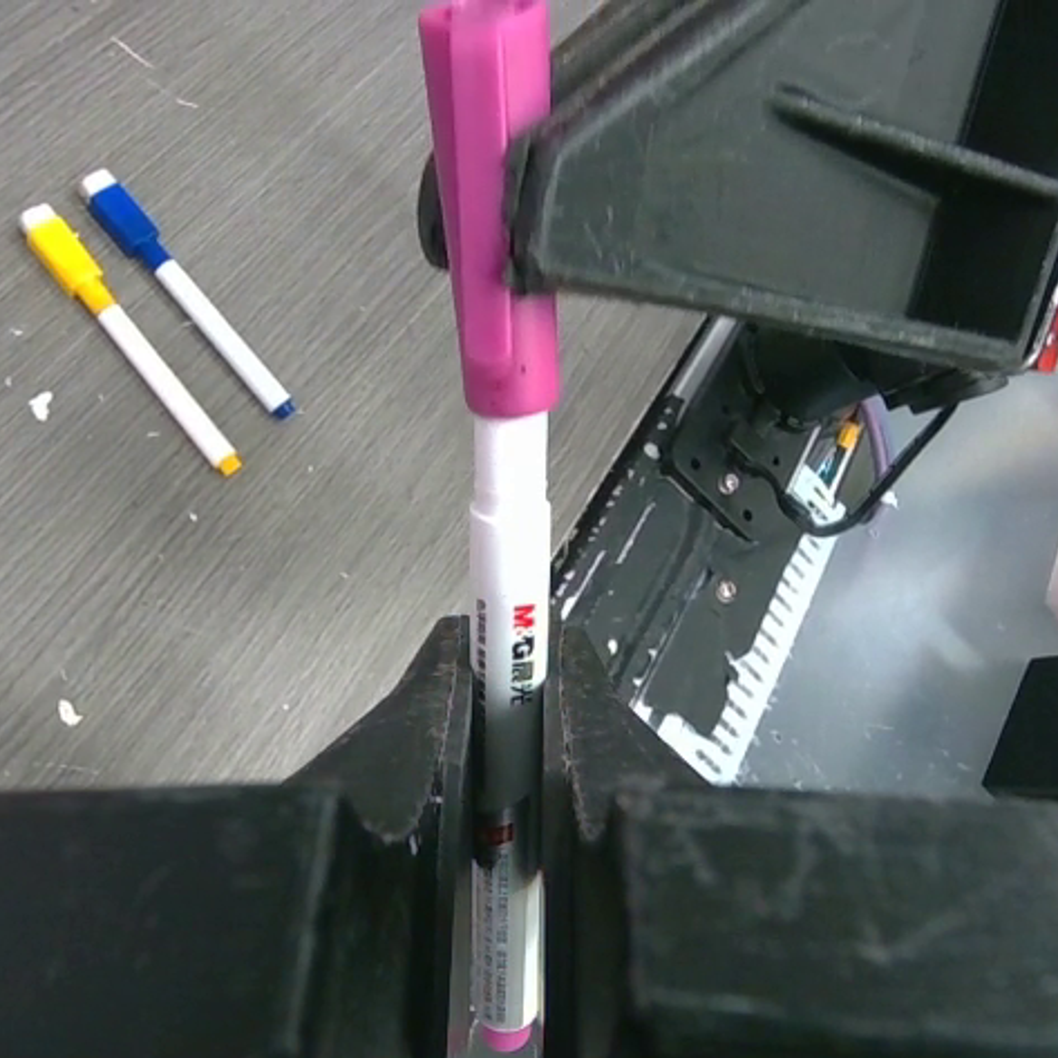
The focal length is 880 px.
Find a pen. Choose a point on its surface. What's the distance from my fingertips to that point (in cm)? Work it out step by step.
Where the fingertips would meet: pixel (502, 640), depth: about 14.9 cm
Pen: pixel (54, 240), depth: about 30.5 cm
Ahead = object depth - fingertip depth = 30.5 - 14.9 = 15.6 cm
Right of the fingertips: about -16.0 cm
Down from the fingertips: about -12.3 cm
Distance = sqrt(ahead^2 + right^2 + down^2) = sqrt(15.6^2 + (-16.0)^2 + (-12.3)^2) = 25.5 cm
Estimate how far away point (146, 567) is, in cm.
31.0
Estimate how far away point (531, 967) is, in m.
0.14
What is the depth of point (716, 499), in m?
0.44
